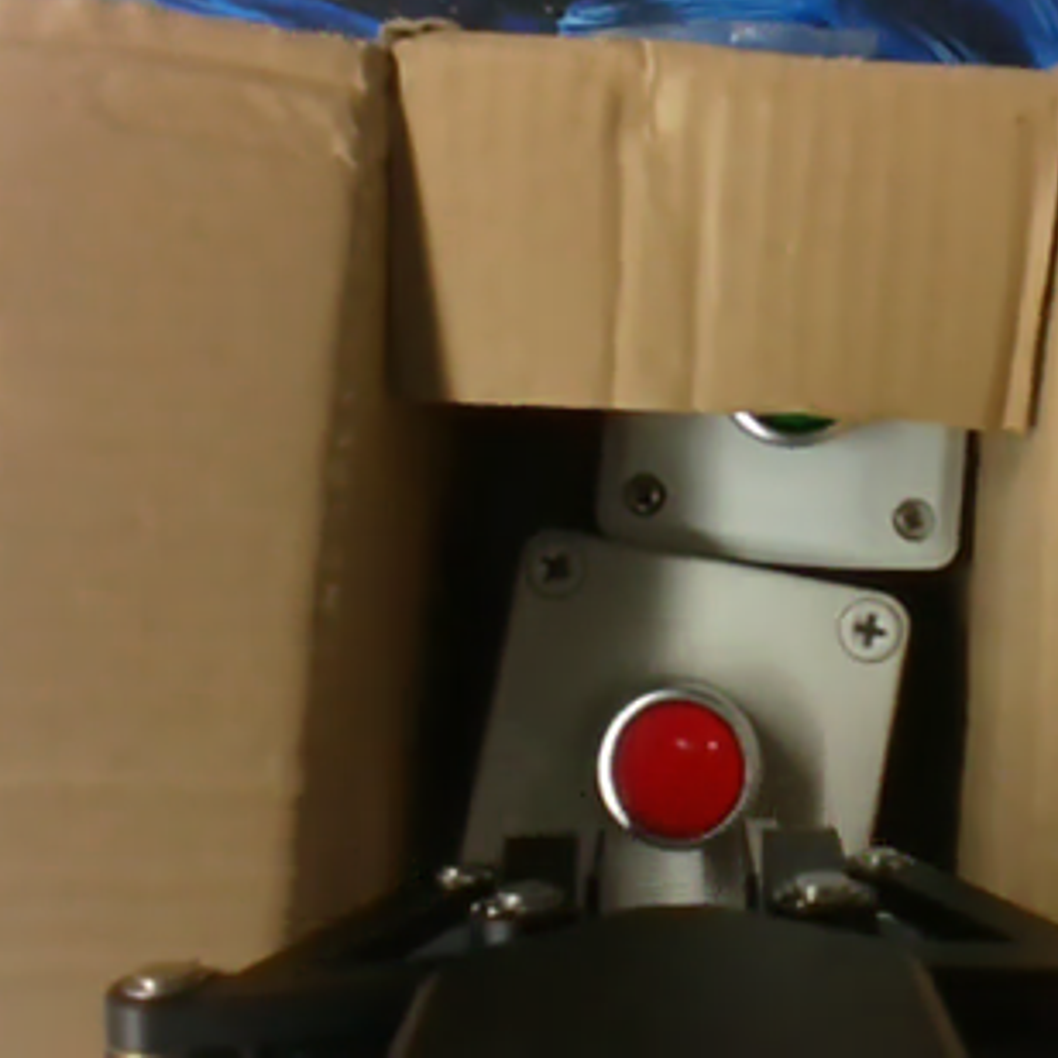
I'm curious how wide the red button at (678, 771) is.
24 mm
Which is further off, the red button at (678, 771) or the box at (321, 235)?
The red button
